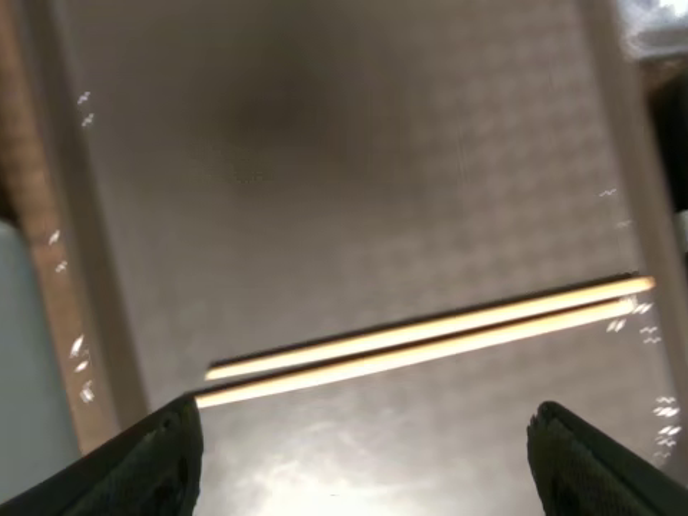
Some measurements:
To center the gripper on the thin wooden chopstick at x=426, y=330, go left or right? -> right
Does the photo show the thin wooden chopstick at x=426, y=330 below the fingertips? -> no
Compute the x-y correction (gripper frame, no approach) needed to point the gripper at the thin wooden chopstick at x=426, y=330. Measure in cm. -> 3.1cm right; 6.8cm down
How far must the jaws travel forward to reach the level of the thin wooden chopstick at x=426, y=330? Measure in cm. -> approx. 13.1cm
